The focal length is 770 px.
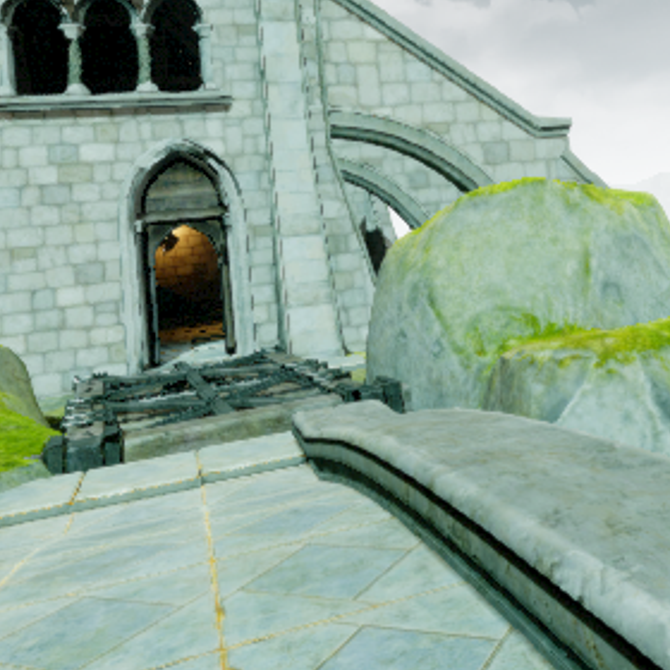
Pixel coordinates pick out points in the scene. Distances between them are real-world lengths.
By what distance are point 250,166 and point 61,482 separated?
6.98m

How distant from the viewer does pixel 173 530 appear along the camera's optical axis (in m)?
4.42

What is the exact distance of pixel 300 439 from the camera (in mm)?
6248

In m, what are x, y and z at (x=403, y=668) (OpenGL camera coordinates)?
(0.21, -0.86, -2.27)

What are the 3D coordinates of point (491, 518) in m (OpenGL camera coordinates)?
(0.46, -0.50, -2.27)

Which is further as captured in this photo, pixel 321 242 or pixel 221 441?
pixel 321 242

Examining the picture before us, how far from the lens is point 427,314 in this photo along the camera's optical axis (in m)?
7.44

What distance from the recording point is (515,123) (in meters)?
13.1

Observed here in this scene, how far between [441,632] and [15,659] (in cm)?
138

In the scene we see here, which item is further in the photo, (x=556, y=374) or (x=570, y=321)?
(x=570, y=321)

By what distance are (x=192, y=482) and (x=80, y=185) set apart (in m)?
7.26

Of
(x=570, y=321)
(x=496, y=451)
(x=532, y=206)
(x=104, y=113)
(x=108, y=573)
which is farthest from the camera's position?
(x=104, y=113)

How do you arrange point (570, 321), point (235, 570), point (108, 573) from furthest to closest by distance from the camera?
point (570, 321), point (108, 573), point (235, 570)

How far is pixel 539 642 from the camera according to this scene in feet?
7.15

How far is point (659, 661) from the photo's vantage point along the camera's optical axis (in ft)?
4.77

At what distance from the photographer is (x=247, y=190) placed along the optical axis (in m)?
12.5

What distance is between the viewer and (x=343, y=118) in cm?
1254

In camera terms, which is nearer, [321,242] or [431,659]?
[431,659]

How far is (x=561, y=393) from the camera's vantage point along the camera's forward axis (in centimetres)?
563

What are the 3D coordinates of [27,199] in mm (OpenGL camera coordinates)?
(-4385, 2094, -11960)

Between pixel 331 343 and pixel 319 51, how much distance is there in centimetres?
478

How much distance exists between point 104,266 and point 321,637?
10.4 metres

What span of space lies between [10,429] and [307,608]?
553 cm
